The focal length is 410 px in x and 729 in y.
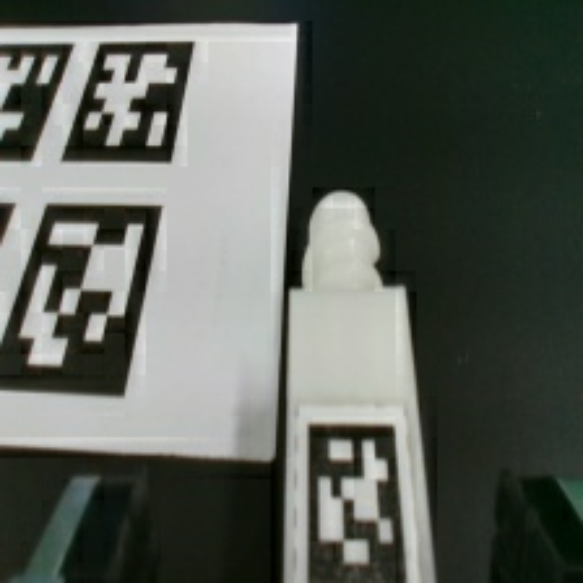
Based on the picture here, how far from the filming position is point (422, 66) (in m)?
0.19

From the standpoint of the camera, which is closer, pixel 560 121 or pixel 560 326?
pixel 560 326

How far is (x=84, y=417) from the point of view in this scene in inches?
5.11

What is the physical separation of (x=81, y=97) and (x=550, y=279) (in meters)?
0.20

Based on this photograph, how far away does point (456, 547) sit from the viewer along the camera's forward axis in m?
0.11

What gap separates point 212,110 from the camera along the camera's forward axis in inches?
7.14

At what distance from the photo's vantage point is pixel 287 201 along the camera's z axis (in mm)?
160

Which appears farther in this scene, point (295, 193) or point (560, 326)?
point (295, 193)

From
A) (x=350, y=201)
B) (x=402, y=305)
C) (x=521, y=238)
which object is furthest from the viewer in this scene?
(x=521, y=238)

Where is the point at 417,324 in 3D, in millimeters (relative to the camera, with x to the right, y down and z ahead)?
(41, 7, 137)

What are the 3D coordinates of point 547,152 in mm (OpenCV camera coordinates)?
(100, -30, 163)

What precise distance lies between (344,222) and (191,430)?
0.06 m

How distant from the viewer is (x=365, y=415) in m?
0.09

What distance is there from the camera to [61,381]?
13.5 centimetres

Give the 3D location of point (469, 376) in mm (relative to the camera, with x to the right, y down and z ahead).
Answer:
(55, 16, 130)

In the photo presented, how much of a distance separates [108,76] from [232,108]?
0.06 metres

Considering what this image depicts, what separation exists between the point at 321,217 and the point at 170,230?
0.209 ft

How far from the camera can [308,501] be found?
0.09 metres

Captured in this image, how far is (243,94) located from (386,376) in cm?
11.5

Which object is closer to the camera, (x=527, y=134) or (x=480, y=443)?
(x=480, y=443)

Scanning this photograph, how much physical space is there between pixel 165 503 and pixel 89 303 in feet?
0.18

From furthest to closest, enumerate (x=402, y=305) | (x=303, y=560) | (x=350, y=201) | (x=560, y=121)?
(x=560, y=121), (x=350, y=201), (x=402, y=305), (x=303, y=560)

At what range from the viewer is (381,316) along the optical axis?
0.10 m
